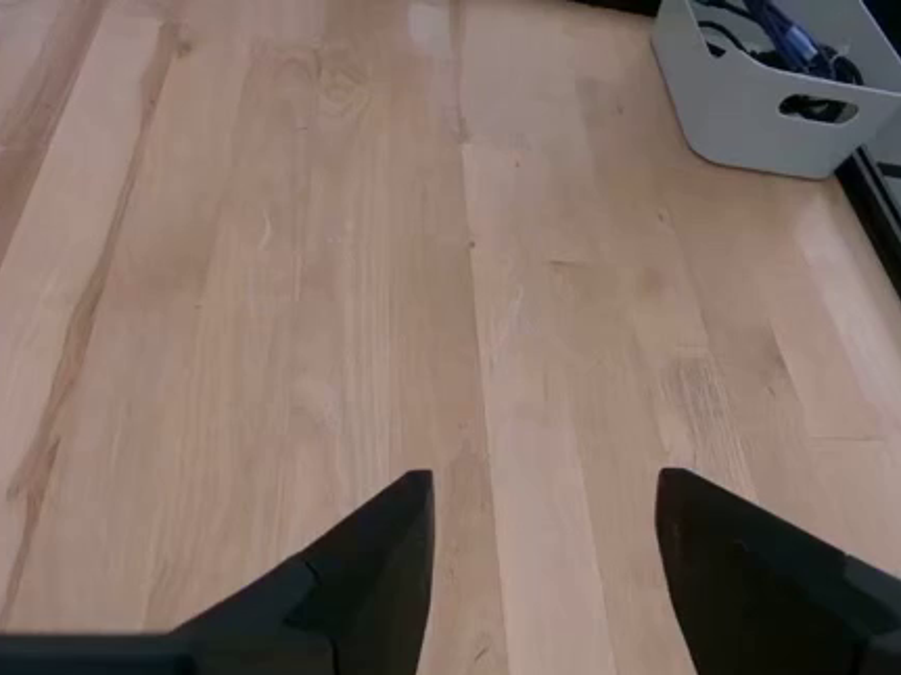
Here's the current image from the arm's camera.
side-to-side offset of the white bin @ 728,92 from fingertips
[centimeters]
Roughly 15.8 cm to the right for the white bin @ 728,92.
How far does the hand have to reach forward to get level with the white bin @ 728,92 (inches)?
15.7 in forward.
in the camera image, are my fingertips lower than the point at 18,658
No.
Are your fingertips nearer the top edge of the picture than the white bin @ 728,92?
No.
